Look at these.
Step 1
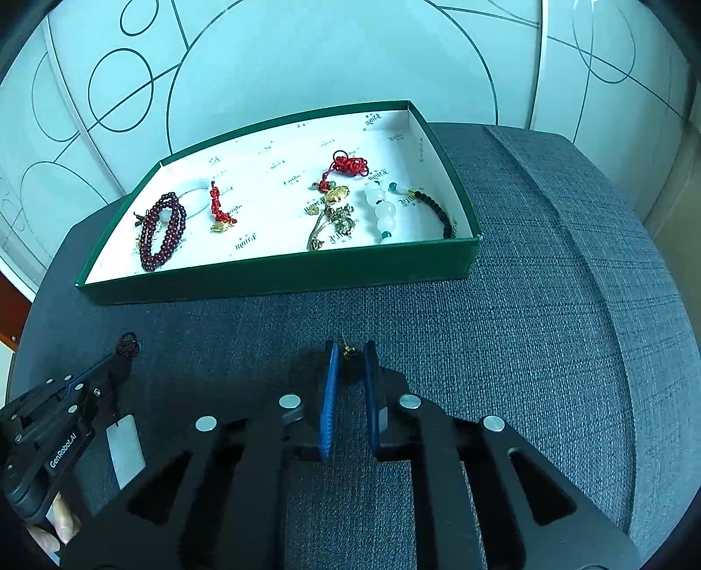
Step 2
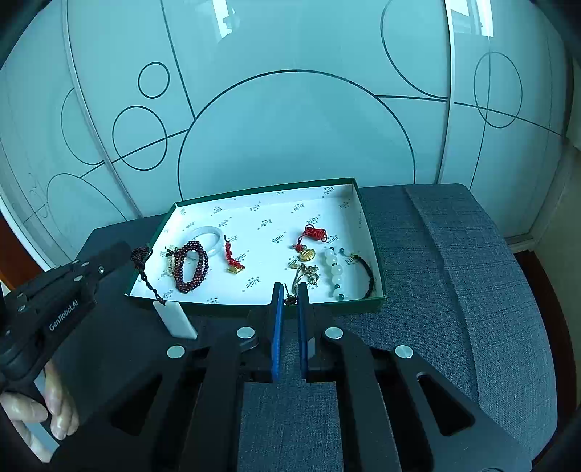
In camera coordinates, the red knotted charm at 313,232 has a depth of 29.7 cm.
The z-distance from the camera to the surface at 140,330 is 23.6 cm.
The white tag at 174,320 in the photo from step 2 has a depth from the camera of 21.4 cm.
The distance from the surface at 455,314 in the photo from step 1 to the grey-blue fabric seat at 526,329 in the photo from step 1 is 4.3 cm.
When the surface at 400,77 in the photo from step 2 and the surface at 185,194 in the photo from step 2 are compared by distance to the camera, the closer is the surface at 400,77 in the photo from step 2.
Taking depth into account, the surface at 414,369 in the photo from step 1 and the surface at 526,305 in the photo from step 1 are 7.7 cm apart.
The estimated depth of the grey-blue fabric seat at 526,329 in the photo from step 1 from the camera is 12.4 cm.
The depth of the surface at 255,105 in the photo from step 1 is 28.3 cm.
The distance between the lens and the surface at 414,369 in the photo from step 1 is 12.3 cm.
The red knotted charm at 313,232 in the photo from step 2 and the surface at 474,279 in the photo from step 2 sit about 23.0 cm from each other.
